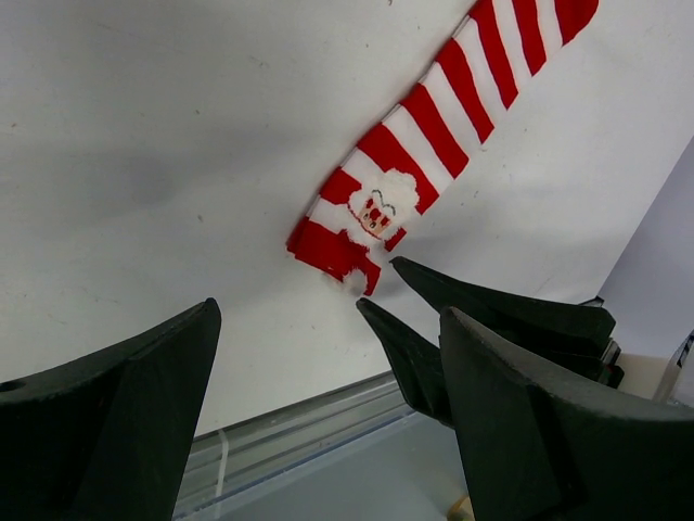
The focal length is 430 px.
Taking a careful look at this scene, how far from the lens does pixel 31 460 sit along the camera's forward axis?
62 mm

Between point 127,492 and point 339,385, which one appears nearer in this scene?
point 127,492

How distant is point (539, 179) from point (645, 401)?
0.355 m

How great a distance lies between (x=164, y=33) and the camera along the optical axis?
0.160 metres

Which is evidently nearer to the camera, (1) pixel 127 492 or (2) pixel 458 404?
(1) pixel 127 492

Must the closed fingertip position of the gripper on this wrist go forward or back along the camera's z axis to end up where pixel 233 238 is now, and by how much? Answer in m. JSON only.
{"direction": "forward", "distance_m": 0.077}

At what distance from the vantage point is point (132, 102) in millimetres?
166

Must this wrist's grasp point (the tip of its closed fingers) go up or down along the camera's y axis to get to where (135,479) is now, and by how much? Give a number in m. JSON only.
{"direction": "down", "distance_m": 0.029}

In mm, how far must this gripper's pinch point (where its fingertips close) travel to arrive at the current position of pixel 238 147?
100

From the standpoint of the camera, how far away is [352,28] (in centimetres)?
20.4

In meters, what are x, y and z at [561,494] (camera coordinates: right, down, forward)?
(0.034, 0.037, 0.067)

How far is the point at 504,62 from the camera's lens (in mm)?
269

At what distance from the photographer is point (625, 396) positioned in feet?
0.250

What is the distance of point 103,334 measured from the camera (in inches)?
8.27

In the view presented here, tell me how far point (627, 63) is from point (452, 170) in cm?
23.3

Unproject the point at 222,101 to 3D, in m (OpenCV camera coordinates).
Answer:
(-0.054, -0.071, 0.186)

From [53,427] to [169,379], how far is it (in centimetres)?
4.2

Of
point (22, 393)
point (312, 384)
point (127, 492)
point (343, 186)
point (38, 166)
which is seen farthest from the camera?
point (312, 384)

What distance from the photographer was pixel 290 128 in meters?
0.212

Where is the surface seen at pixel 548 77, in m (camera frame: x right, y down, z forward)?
(0.153, -0.140, 0.317)

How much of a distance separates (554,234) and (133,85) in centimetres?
44.4

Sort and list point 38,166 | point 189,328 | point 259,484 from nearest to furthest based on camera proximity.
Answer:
1. point 189,328
2. point 38,166
3. point 259,484

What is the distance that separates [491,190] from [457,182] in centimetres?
4.9

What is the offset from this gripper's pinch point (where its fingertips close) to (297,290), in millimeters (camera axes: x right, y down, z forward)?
(-25, 0, 126)

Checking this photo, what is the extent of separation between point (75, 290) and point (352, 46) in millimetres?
175

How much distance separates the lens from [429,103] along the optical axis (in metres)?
0.244

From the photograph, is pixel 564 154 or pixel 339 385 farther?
pixel 564 154
